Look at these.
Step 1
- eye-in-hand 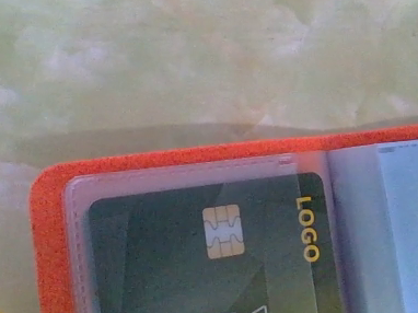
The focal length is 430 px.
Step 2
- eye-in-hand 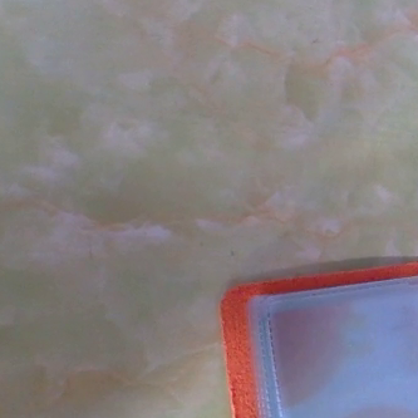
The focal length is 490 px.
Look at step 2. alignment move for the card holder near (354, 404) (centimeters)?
5.4 centimeters to the right, then 4.1 centimeters down
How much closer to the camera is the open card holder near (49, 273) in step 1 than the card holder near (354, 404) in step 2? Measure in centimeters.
5.5 centimeters
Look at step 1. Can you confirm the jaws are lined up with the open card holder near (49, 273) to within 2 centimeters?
no
